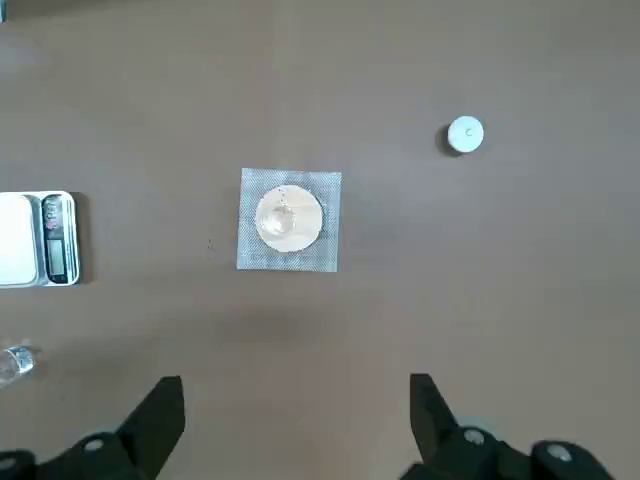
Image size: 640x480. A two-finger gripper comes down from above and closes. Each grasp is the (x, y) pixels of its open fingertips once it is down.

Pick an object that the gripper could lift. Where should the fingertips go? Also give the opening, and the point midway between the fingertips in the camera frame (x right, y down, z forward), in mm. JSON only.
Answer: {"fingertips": [[448, 116], [473, 157]], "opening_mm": 72, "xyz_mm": [211, -158, 581]}

